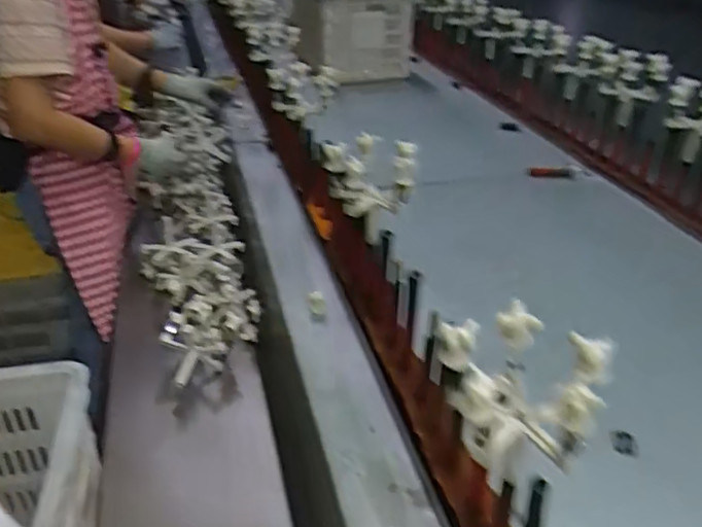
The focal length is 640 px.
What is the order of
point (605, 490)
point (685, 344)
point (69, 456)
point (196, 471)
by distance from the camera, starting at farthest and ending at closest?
point (605, 490), point (685, 344), point (196, 471), point (69, 456)

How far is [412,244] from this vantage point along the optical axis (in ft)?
4.254

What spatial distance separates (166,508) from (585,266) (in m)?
0.942

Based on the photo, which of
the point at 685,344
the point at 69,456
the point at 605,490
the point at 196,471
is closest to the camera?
the point at 69,456

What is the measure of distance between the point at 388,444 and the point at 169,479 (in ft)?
1.844

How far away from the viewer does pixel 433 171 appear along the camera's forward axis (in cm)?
130.5

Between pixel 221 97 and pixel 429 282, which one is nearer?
pixel 429 282

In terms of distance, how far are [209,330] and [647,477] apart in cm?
96.7

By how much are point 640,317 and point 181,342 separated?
917 mm

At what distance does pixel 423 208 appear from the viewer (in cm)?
128.7

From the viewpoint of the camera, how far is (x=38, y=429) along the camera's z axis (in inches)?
35.52

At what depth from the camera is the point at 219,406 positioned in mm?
1062

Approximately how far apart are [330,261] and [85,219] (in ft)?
1.875

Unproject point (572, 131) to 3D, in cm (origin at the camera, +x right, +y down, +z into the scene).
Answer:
(49.4, -29.4, 143.2)

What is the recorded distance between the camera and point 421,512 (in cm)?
64.2

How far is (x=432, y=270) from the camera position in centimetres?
131.9

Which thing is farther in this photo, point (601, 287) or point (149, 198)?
point (149, 198)

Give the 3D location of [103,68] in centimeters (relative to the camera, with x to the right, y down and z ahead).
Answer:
(-50.1, -39.4, 130.1)

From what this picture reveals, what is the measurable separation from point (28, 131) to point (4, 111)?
0.056m

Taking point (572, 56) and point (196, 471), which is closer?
point (196, 471)

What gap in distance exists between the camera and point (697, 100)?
3.362 feet

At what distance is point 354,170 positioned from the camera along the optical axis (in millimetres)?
780

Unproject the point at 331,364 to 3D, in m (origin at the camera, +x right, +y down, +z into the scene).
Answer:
(-0.025, 0.135, 0.856)
